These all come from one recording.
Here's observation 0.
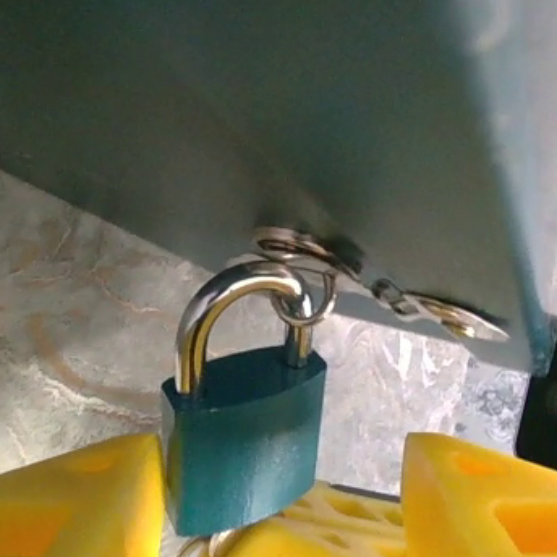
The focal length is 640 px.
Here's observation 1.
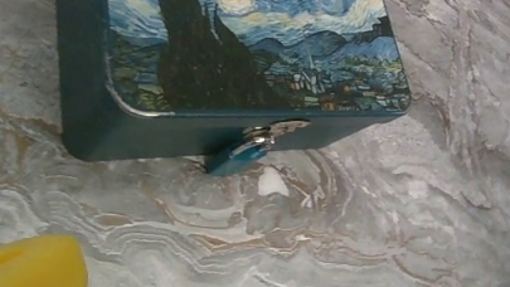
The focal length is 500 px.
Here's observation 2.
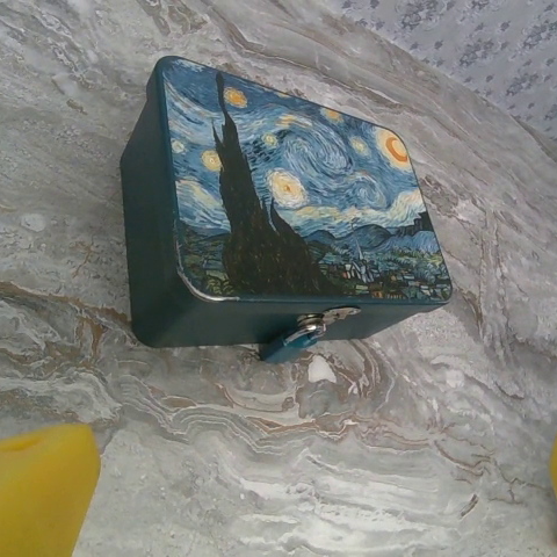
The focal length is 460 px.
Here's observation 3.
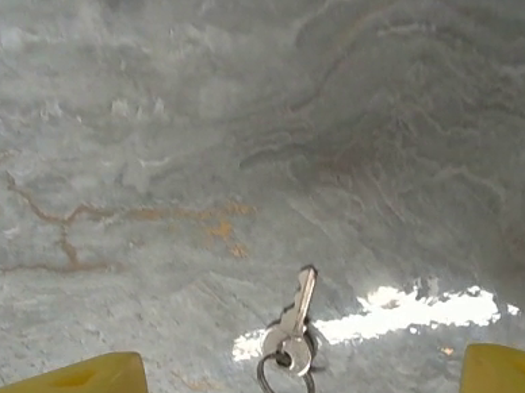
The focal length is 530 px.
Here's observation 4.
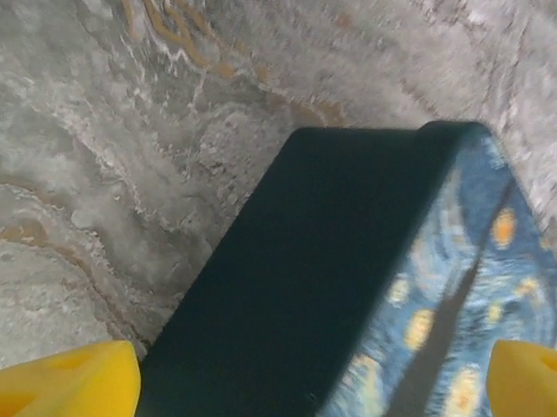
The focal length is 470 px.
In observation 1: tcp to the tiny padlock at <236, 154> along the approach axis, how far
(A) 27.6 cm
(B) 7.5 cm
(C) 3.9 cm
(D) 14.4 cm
D
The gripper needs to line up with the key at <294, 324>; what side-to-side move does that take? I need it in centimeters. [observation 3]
left: 0.2 cm
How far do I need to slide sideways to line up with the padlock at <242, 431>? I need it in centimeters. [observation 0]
left: 0.6 cm
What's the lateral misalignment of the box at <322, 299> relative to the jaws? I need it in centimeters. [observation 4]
right: 0.3 cm
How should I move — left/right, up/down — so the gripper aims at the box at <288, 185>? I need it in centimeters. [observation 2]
left: 1.7 cm, up: 1.5 cm
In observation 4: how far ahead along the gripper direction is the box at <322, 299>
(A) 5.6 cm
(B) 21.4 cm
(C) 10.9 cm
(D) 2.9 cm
D
